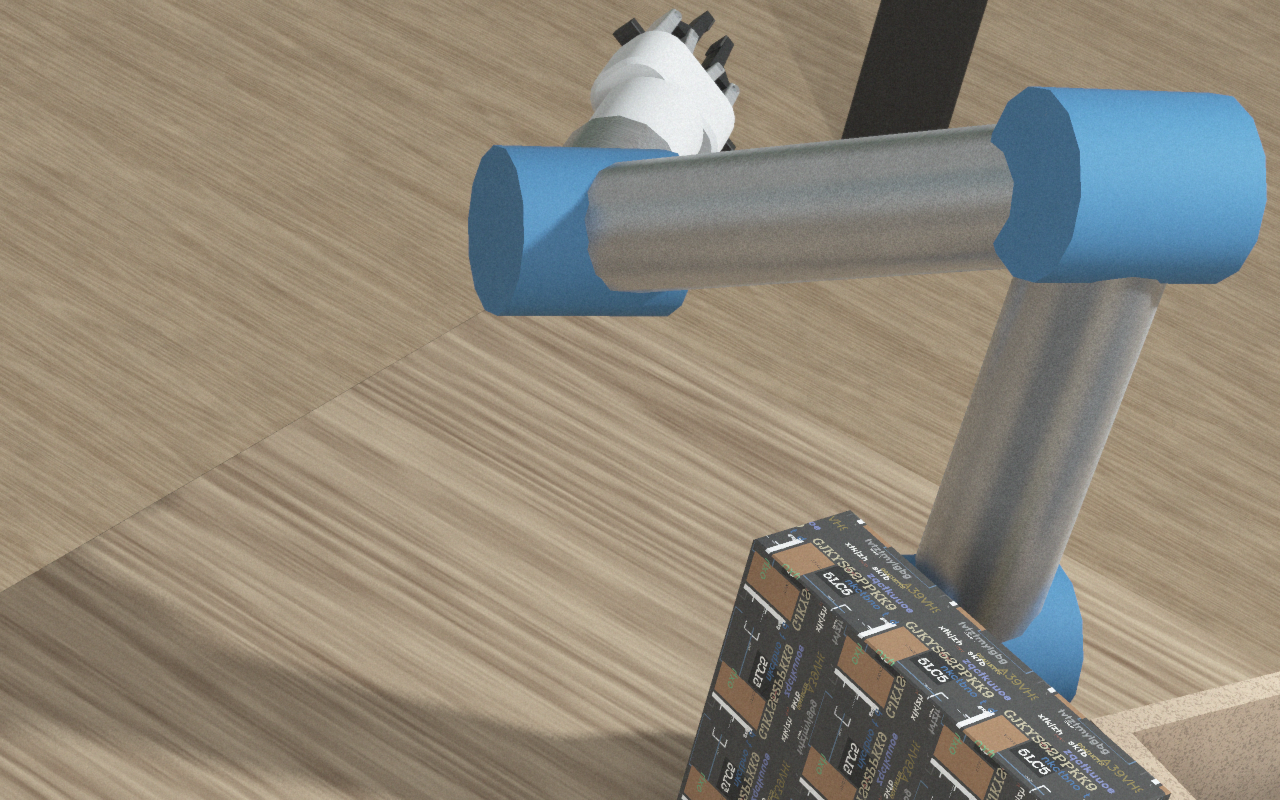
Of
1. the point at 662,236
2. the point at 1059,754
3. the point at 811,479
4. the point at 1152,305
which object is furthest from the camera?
the point at 811,479

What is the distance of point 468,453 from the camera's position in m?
1.744

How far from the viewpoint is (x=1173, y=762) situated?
4.623 feet

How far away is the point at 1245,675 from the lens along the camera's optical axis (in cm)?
172.8

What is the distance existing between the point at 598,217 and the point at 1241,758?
40.4cm

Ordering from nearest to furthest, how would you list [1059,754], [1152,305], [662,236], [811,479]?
[1059,754] → [1152,305] → [662,236] → [811,479]

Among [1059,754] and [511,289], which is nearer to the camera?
[1059,754]

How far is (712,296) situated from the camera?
3717mm

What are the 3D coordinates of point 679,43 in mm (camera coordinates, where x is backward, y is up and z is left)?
(-1611, 192, -21)

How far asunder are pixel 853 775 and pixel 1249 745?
1.008 ft

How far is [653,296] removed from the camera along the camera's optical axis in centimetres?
147.6

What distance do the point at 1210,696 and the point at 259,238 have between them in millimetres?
2333

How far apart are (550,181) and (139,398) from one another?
190.2 centimetres

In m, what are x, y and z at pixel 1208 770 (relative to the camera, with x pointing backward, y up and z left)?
(-1.430, -0.177, -0.272)

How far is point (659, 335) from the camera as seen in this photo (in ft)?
6.225

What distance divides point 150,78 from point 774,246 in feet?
8.545

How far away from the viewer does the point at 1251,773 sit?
57.24 inches

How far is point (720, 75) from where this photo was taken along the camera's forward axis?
166.9 centimetres

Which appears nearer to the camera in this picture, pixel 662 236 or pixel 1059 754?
pixel 1059 754

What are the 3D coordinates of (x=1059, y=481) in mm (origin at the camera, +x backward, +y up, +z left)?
(-1349, -37, -189)

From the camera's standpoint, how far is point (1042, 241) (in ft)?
4.169

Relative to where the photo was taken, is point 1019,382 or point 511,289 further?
point 511,289

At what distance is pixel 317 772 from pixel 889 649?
40.8 cm
